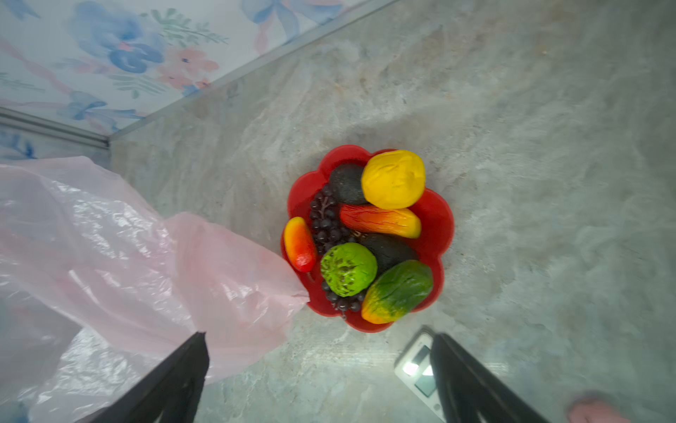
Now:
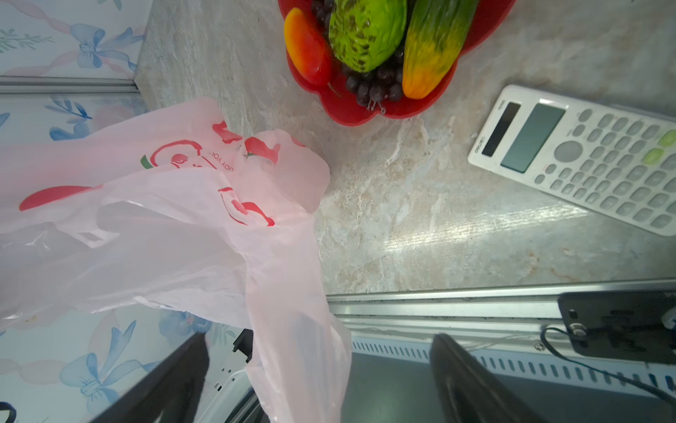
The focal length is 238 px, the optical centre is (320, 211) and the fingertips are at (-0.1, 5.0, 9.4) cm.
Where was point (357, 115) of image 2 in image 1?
[323, 306]
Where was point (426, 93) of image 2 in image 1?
[376, 323]
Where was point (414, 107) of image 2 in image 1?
[366, 327]
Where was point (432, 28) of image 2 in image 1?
[389, 305]
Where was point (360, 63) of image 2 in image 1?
[338, 290]
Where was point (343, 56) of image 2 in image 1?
[329, 281]
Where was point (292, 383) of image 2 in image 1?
out of view
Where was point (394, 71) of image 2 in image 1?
[356, 296]
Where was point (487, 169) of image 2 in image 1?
[405, 383]
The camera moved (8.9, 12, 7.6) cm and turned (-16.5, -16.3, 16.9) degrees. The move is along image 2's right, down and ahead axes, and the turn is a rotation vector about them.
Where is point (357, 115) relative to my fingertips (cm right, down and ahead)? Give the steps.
In image 1: (323, 306)
Lens distortion: small, but non-square pixels can throw off triangulation
Depth ≈ 29.9 cm
Right of the camera ≈ 4.7 cm
Down from the camera ≈ -11.3 cm
From the fingertips = (right, down, depth) - fingertips = (4.7, -11.3, 29.9) - (-0.1, 5.0, 9.4) = (4.8, -16.3, 20.5) cm
Between the fingers? no
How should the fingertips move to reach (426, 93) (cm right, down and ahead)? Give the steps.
In image 1: (376, 323)
Lens distortion: small, but non-square pixels can throw off triangulation
Depth ≈ 23.5 cm
Right of the camera ≈ 10.6 cm
Down from the camera ≈ -11.0 cm
From the fingertips = (right, down, depth) - fingertips = (10.6, -11.0, 23.5) - (-0.1, 5.0, 9.4) = (10.7, -16.0, 14.1) cm
Between the fingers? no
